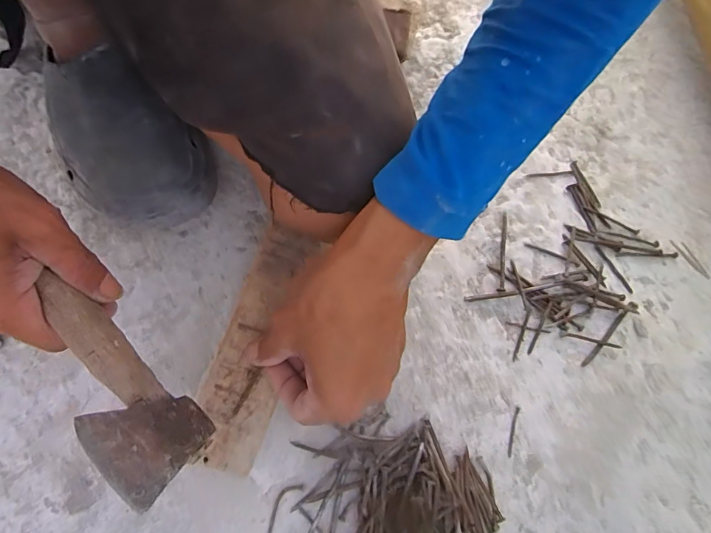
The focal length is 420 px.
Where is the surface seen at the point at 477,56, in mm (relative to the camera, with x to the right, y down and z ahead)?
(58, -101, 207)

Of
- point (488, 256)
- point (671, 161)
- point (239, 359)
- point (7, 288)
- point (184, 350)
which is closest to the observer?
point (7, 288)

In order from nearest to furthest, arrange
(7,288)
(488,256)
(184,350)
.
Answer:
(7,288) < (184,350) < (488,256)

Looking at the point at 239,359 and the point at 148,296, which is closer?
the point at 239,359

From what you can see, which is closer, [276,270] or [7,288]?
[7,288]

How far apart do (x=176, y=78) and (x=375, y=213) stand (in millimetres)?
161

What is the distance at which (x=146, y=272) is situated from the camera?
34.6 cm

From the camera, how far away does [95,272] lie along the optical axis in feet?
0.809

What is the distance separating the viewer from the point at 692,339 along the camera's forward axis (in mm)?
375

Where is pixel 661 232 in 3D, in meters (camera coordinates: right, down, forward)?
(0.273, -0.030, 0.399)

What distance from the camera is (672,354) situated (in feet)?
1.206

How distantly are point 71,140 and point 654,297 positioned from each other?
513 mm

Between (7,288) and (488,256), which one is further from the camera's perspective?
(488,256)

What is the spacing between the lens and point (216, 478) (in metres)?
0.307

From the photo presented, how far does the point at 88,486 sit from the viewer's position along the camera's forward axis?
29.3 centimetres

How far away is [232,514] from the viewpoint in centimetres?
30.0

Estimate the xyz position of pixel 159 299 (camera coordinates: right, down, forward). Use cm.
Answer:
(-16.5, 2.8, 34.2)

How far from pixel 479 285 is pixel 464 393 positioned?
0.093 meters

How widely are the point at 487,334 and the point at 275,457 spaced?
0.198m

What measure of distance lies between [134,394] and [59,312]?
0.205 feet

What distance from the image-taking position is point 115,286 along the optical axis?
0.259m

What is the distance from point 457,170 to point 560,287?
0.725 ft

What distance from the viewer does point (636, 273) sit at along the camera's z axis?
389 mm
